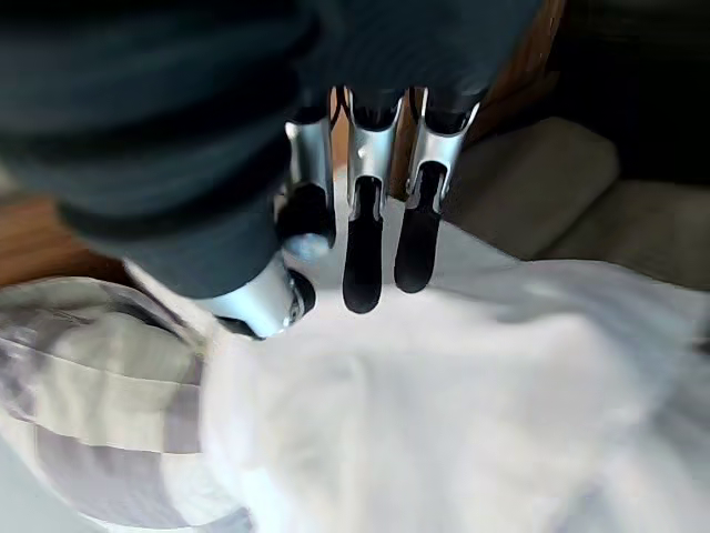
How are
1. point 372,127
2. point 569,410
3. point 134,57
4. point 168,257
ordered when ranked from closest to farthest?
point 134,57
point 168,257
point 372,127
point 569,410

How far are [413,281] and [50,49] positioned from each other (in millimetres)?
106

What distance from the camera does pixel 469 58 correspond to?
2.56 inches

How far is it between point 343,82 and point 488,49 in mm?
29

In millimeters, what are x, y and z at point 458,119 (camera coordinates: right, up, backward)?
(36, 52, -108)

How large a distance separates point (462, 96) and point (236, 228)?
0.06 meters

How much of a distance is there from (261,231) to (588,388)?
7.85 inches

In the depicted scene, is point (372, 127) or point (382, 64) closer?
point (382, 64)

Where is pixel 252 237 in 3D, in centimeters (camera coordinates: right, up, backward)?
(-1.8, 0.8, -6.3)

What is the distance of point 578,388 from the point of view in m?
0.18

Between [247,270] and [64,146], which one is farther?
[247,270]

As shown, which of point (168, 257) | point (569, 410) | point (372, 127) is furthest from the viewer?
point (569, 410)

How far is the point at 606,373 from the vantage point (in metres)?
0.18

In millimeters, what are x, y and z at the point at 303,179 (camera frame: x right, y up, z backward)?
(-16, 37, -123)

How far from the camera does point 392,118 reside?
0.358 feet

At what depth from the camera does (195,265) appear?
6.2 centimetres

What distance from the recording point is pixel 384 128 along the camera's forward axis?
110mm

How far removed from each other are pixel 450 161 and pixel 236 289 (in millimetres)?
94

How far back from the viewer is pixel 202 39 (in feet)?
0.13

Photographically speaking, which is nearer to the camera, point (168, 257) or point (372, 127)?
point (168, 257)

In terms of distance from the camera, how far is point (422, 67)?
64 mm

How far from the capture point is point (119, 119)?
0.133 feet

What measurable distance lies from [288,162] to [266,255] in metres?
0.02
